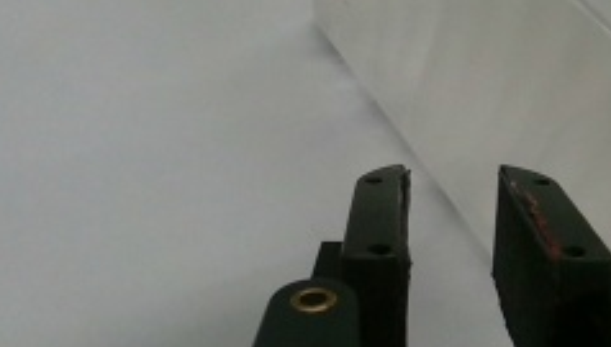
Input: Depth estimate for pixel (453, 109), please.
A) 6.2 in
B) 3.2 in
Output: A)
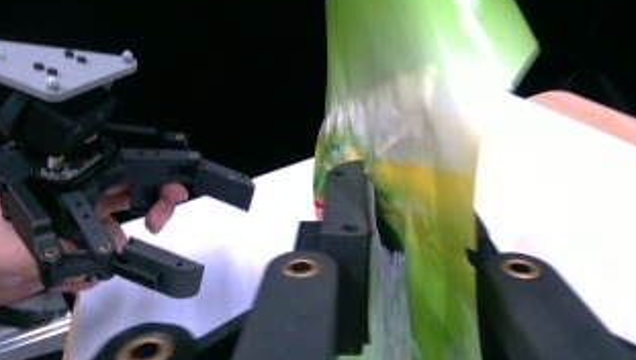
Input: Depth estimate for pixel (248, 183), please.
A) 6.9 in
B) 4.1 in
C) 11.6 in
D) 19.5 in
Output: C)
